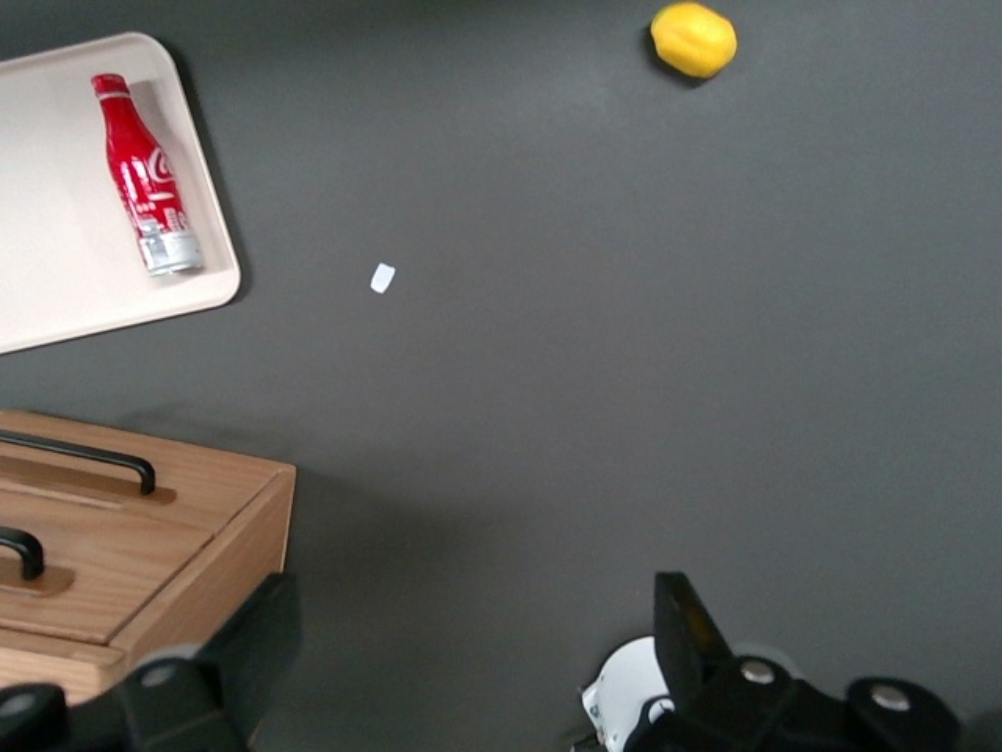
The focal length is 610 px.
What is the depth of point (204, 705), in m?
0.09
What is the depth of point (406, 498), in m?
0.70
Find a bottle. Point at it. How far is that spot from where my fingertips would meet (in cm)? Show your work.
Where the fingertips would meet: pixel (470, 584), depth ≈ 15.5 cm
Bottle: pixel (136, 160), depth ≈ 57.4 cm
Forward = object depth - fingertip depth = 57.4 - 15.5 = 41.9 cm
Right of the fingertips ≈ -34.7 cm
Down from the fingertips ≈ -26.1 cm
Straight-line distance = √(forward² + right² + down²) = √(41.9² + (-34.7)² + (-26.1)²) = 60.3 cm
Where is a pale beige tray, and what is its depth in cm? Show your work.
Location: (74, 281)
Edges: (64, 49), (123, 326)
Size in the image = √((123 - 64)² + (326 - 49)²) = 283 px
Actual size ≈ 27.4 cm
Distance = focal length · actual size / size in the image = 610 · 27.4 / 283 = 59.1 cm
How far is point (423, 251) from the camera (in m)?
0.64
